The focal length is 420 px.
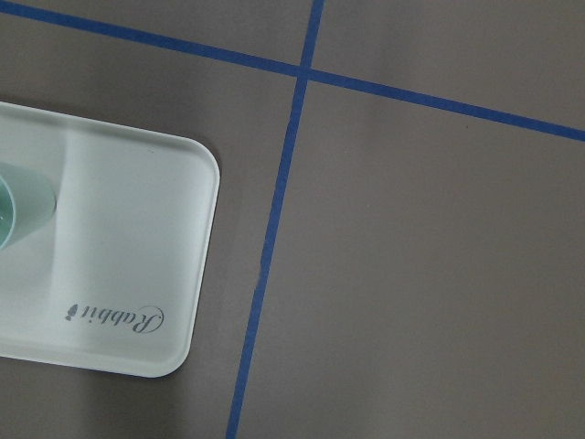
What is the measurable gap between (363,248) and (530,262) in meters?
0.17

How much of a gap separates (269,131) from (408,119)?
5.16 inches

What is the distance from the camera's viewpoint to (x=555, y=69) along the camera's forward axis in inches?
15.88

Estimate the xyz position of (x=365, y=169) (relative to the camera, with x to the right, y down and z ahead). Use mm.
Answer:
(69, -46, 399)

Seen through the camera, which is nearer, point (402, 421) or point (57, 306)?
point (57, 306)

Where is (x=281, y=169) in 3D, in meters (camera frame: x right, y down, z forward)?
(-0.010, -0.045, 0.392)

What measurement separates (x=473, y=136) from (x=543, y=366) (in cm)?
25.3

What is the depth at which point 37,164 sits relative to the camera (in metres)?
0.37

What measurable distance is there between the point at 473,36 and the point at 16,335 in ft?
1.66

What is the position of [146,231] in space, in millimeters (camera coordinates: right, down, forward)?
(-133, 13, 385)

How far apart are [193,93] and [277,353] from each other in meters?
0.26

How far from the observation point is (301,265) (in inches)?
15.96

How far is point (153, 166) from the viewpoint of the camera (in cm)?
37.9

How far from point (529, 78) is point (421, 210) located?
162 mm

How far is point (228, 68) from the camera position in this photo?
377mm

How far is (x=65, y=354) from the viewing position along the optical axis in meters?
0.39

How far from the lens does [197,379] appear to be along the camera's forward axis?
1.340 ft

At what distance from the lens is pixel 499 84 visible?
0.40 m

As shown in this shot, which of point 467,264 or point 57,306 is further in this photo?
point 467,264

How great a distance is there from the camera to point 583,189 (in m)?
0.42

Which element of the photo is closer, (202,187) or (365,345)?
(202,187)
